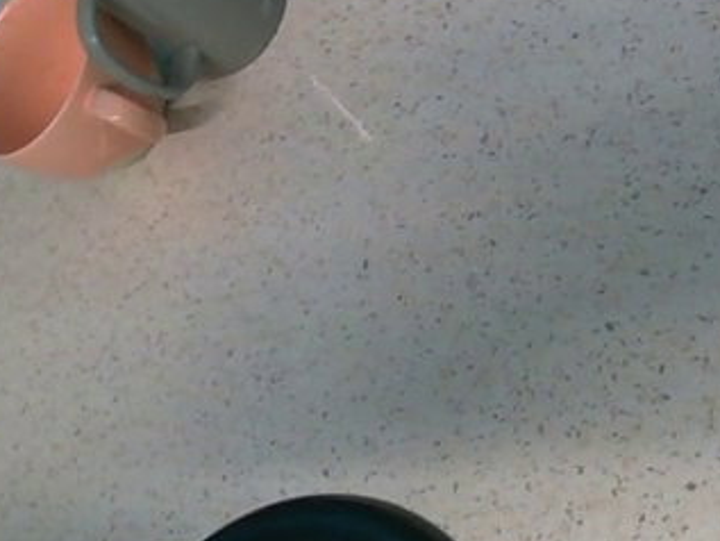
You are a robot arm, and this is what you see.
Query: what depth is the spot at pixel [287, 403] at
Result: It's 45.6 cm away.
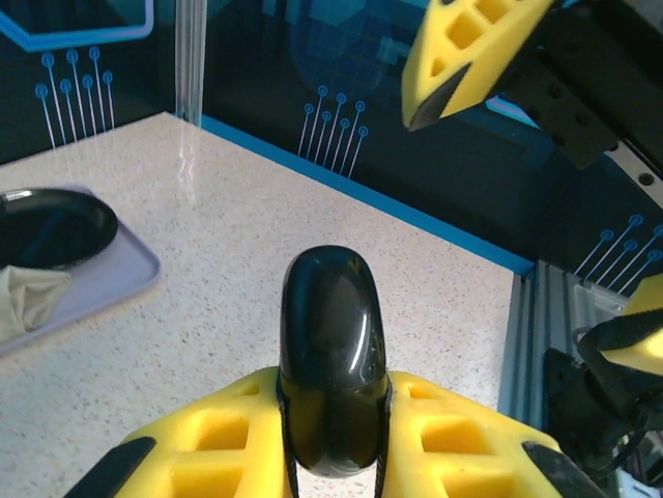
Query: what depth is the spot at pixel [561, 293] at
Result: It's 62.8 cm away.
